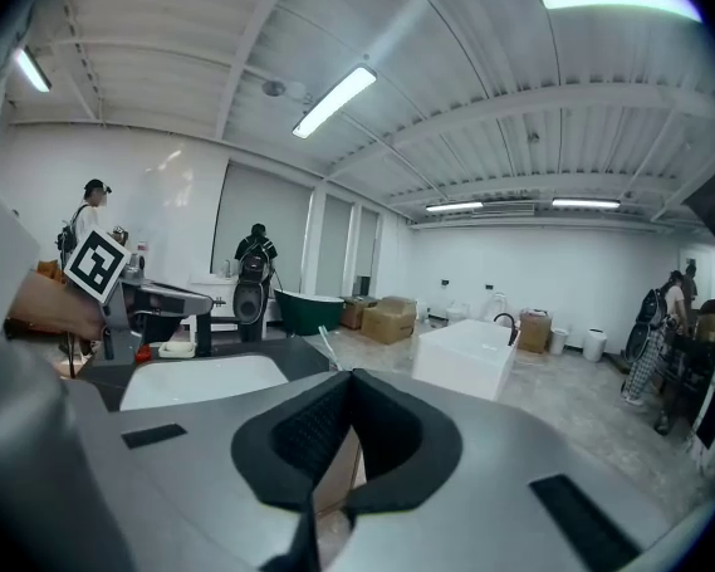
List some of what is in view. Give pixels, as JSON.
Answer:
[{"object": "thin pale stick", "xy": [327, 345]}]

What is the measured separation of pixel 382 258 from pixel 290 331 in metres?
2.75

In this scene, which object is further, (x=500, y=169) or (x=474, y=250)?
(x=474, y=250)

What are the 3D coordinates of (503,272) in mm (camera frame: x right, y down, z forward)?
(3209, -269, 3582)

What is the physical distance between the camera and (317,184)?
3108mm

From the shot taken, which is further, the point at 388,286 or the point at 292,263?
the point at 388,286

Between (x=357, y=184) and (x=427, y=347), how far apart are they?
3199 mm

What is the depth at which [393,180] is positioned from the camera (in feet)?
10.69

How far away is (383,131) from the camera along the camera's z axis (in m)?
1.95

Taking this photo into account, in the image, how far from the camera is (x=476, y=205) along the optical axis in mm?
2910

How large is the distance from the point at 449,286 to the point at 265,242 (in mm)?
4196

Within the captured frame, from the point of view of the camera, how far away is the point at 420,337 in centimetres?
159.0

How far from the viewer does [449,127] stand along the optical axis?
1.46 metres

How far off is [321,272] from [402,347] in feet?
6.52

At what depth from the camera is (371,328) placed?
2992 mm

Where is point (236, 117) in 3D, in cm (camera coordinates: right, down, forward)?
(-151.2, -208.1, 161.0)

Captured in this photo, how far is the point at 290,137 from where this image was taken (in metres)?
2.14

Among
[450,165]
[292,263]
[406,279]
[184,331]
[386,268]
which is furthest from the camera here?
[406,279]
